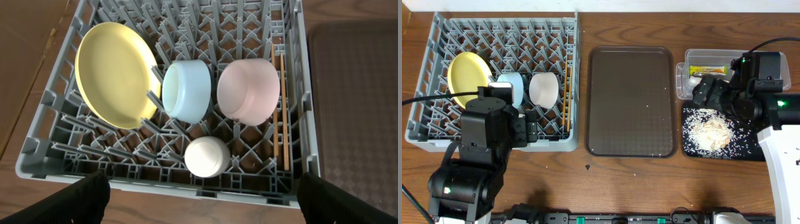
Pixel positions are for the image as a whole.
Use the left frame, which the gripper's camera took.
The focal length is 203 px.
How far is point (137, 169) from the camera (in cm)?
38.8
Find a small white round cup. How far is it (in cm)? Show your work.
Position in the image: (207, 157)
Opposite edges: (207, 136), (207, 177)
Span in the image = 177 - 136 = 41 px
Physical span ~ 5.9 cm
Depth = focal length * physical span / span in the image = 203 * 5.9 / 41 = 29.2 cm
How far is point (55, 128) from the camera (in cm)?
40.9
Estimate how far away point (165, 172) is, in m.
0.39
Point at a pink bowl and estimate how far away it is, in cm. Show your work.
Position in the image: (249, 90)
Opposite edges: (248, 59), (248, 125)
Span in the image = 125 - 59 = 66 px
Physical span ~ 10.5 cm
Depth = focal length * physical span / span in the image = 203 * 10.5 / 66 = 32.3 cm
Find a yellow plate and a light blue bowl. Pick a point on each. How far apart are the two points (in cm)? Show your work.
Yellow plate: at (115, 74), depth ~ 35.8 cm
Light blue bowl: at (186, 90), depth ~ 31.6 cm
Offset in the image plane ~ 13.4 cm
Depth offset = 35.8 - 31.6 = 4.2 cm
Straight-line distance = sqrt(offset in the image plane**2 + depth offset**2) = sqrt(13.4**2 + 4.2**2) = 14.0 cm
